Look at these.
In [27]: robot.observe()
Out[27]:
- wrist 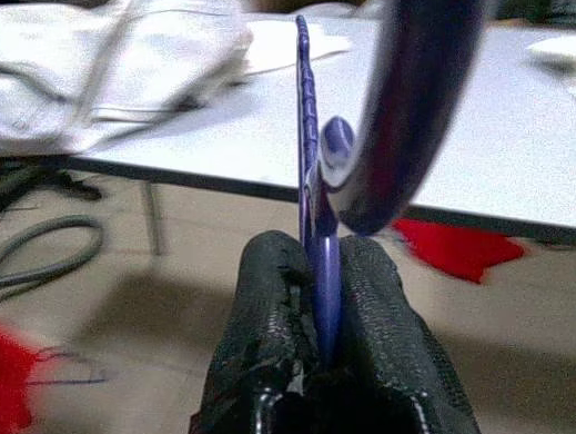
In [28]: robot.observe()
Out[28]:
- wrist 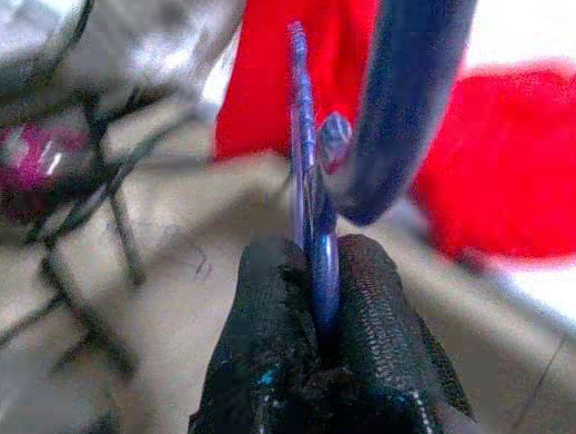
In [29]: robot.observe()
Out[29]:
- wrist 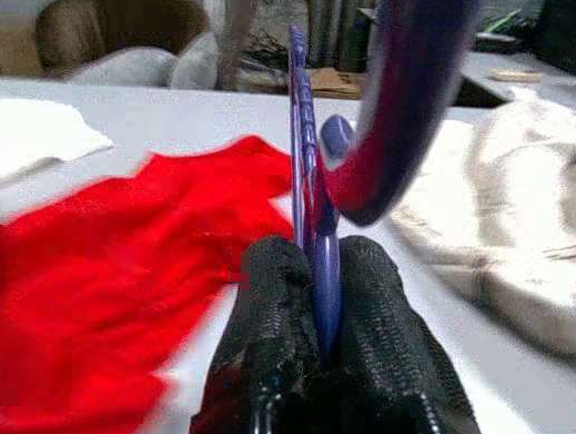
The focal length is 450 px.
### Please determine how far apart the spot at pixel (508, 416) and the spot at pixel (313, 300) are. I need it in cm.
Approximately 25.1 cm

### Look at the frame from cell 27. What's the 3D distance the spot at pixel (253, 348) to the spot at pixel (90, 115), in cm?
Approximately 39.8 cm

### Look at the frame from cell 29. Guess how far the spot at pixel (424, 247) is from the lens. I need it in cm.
Approximately 39.2 cm

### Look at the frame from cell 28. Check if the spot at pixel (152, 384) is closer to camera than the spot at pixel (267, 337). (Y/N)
N

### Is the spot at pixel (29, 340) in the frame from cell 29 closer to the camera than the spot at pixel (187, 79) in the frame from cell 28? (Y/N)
Y

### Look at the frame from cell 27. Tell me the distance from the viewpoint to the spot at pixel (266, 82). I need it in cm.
Approximately 56.9 cm

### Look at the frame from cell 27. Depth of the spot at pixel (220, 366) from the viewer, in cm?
Approximately 6.1 cm

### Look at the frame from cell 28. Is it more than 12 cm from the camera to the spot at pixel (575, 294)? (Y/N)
Y

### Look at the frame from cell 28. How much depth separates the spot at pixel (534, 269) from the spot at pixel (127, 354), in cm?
Approximately 65.8 cm

